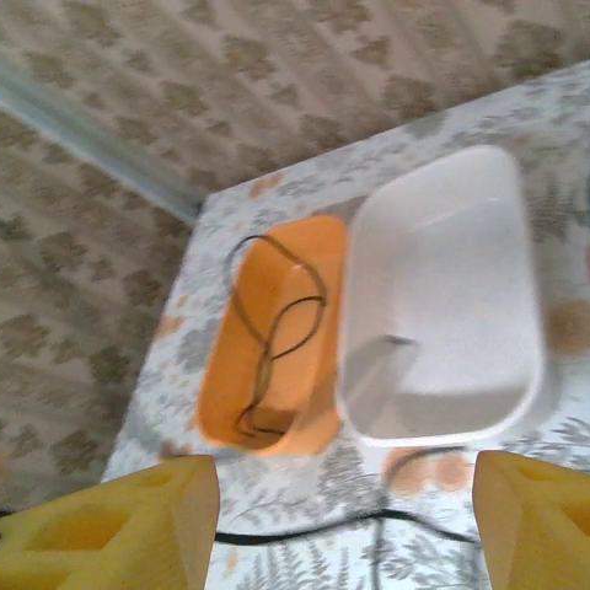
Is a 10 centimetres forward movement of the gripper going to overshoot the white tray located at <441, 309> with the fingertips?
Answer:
no
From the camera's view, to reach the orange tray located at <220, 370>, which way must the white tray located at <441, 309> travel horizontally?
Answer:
left
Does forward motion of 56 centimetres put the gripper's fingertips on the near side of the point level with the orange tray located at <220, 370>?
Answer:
no
